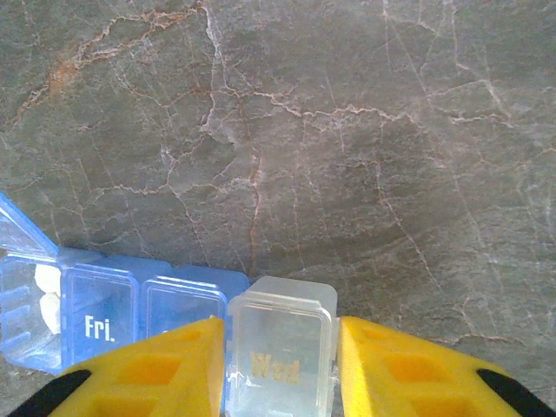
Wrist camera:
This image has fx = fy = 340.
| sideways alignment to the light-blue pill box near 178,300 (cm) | left 3.1 |
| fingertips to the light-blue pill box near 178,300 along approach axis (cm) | 0.9 |
